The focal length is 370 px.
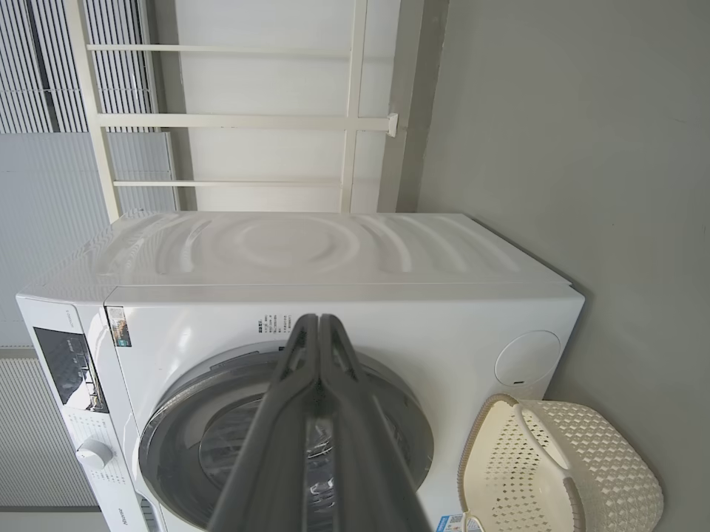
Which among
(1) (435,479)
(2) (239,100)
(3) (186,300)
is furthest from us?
(2) (239,100)

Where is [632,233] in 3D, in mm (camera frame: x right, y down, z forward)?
(348, -42, 492)

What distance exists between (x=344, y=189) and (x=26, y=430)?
198.5 cm

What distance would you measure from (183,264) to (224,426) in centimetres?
25.6

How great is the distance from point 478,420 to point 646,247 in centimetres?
33.9

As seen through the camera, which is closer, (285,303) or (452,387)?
(285,303)

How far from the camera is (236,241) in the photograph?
60.4 cm

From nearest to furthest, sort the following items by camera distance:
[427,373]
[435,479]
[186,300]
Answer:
[186,300] → [427,373] → [435,479]

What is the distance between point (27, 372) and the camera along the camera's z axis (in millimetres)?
1437

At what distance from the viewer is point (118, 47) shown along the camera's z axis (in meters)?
0.95

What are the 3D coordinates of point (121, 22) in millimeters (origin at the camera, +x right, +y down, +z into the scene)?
(-669, -708, 940)

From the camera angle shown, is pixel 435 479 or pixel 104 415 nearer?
pixel 104 415

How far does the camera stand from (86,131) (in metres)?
1.09

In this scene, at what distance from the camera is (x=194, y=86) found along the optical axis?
3.388 feet

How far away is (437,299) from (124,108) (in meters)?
1.12

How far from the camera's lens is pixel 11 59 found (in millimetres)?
969

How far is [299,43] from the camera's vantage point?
103.3 centimetres

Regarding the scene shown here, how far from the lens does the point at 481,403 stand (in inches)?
23.59

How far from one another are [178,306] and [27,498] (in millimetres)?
2485

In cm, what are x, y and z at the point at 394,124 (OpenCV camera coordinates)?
(11.3, -41.2, 106.9)

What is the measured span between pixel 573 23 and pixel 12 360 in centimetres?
217.0

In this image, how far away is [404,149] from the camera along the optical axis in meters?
1.06

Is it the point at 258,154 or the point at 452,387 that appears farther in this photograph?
the point at 258,154
